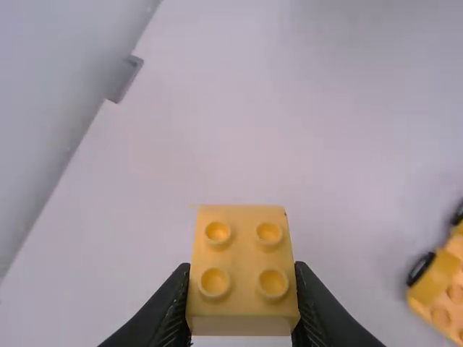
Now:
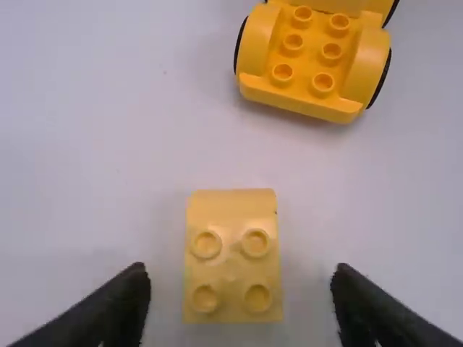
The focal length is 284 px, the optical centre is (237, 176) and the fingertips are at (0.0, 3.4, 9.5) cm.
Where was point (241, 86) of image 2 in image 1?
[409, 303]
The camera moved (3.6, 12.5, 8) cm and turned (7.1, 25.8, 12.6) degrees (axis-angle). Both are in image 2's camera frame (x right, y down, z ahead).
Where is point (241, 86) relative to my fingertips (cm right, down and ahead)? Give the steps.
In image 1: (409, 303)
Lens distortion: small
With the camera's turn undone = (409, 303) rotated by (-7.1, -25.8, -12.6) degrees = (292, 299)
Shift in y = 299 − 86 = 213 px
Pixels from centre = 299 − 176 = 123 px
Depth = (focal length × move down − pixels from centre × move ahead) ÷ shift = (284 × 12.5 − 123 × 8) ÷ 213 = (3550 − 984) ÷ 213 = 2566 ÷ 213 = 12.0 cm
Right of the camera = (x − centre x) × depth ÷ focal length = (241 − 237) × 12.0 ÷ 284 = 0.2 cm
Down from the camera = (y − centre y) × depth ÷ focal length = (86 − 176) × 12.0 ÷ 284 = -3.8 cm
Offset = (right, down, depth) − fingertips = (0.2, -3.8, 12.0) − (0.0, 3.4, 9.5) = (0.2, -7.2, 2.5) cm
If I closed now, would that point be between the fingertips? no
